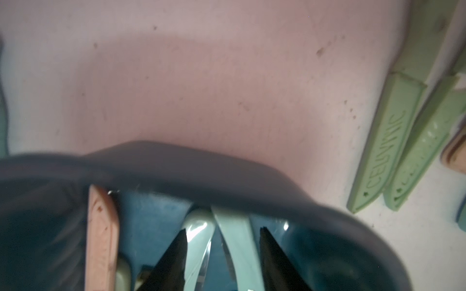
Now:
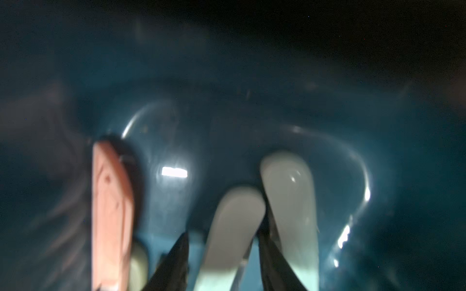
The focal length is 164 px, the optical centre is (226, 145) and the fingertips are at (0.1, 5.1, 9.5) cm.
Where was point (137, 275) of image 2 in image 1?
[122, 284]
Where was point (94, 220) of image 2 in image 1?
[88, 240]
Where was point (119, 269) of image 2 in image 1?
[107, 278]
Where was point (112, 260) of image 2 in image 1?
[102, 271]
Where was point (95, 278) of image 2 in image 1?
[86, 289]
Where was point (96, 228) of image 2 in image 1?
[90, 247]
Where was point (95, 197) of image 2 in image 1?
[89, 223]
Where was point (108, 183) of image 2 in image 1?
[100, 212]
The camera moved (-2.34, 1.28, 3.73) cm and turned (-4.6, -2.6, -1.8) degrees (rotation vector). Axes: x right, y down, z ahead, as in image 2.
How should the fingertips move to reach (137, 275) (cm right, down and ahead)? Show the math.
Match in image 1: (122, 284)
Lens distortion: small, but non-square pixels can throw off triangulation
Depth ≈ 10.1 cm
Right of the camera ≈ -5.5 cm
Down from the camera ≈ 7.5 cm
From the fingertips = (right, down, depth) - fingertips = (-5.5, 7.5, 10.1) - (0.1, 5.1, 9.5) = (-5.6, 2.4, 0.6) cm
Between the fingers? no
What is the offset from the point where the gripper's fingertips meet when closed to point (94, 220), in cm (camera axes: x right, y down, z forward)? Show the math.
Match in image 1: (88, 240)
Lens distortion: small, but non-square pixels can throw off triangulation
Depth ≈ 8.2 cm
Right of the camera ≈ -6.6 cm
Down from the camera ≈ 3.5 cm
From the fingertips = (right, down, depth) - fingertips = (-6.6, 3.5, 8.2) - (0.1, 5.1, 9.5) = (-6.7, -1.6, -1.3) cm
Between the fingers? no
